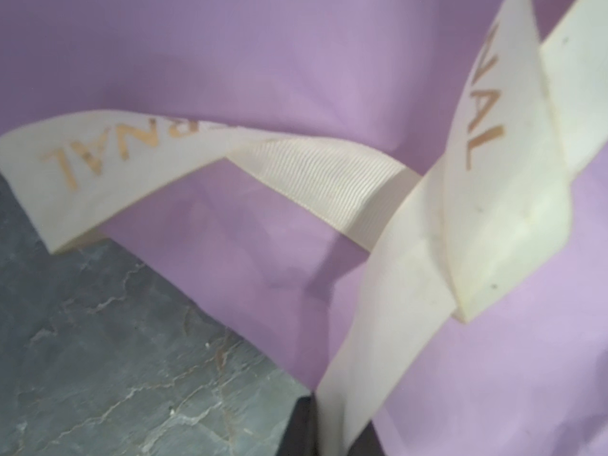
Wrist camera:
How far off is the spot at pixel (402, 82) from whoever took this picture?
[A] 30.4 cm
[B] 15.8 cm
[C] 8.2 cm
[C] 8.2 cm
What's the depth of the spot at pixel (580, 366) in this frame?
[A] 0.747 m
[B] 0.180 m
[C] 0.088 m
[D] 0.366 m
[C] 0.088 m
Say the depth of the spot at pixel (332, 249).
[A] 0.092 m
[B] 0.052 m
[A] 0.092 m
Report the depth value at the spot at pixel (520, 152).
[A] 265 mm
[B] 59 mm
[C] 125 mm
[B] 59 mm
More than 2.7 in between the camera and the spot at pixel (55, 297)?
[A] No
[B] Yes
[B] Yes
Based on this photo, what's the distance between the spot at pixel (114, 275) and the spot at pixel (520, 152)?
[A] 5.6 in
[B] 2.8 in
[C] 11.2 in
[A] 5.6 in
